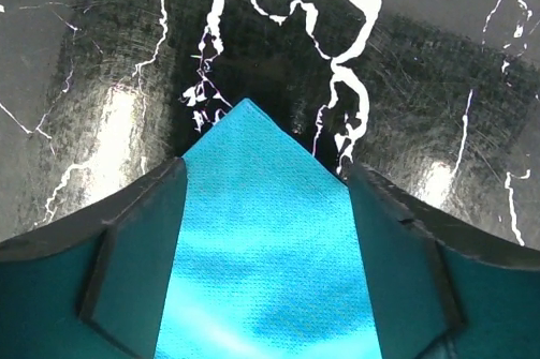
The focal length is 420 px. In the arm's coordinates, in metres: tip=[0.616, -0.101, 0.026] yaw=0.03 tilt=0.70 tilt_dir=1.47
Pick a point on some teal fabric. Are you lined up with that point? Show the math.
Teal fabric: at (267, 292)
Going straight down, the gripper lands at: (266, 168)
Error right in the picture ≈ 0.000 m
Error up in the picture ≈ -0.051 m
Picture right, in the arm's axes = (cos(yaw), sin(yaw)) = (cos(0.03), sin(0.03)) = (1.000, 0.030)
Picture up, in the arm's axes = (-sin(yaw), cos(yaw)) = (-0.030, 1.000)
Move = error right × picture right + error up × picture up = 0.000 × (1.000, 0.030) + (-0.051) × (-0.030, 1.000) = (0.002, -0.051) m
Goal = tip + move = (0.616, -0.101) + (0.002, -0.051) = (0.618, -0.152) m
Distance to move = √(0.002² + (-0.051)²) = 0.051 m
Lined up (within 0.02 m)? 0.051 ≥ 0.02, so no
